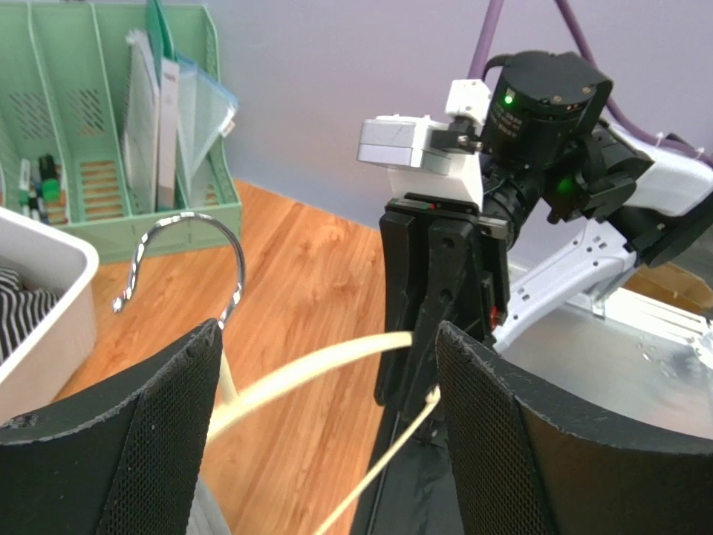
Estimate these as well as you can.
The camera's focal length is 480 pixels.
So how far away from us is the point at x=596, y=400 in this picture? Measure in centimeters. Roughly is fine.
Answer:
76
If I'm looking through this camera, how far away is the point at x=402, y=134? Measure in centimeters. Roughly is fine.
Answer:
26
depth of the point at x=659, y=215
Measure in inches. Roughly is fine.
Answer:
21
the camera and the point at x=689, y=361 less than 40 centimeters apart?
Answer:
nope
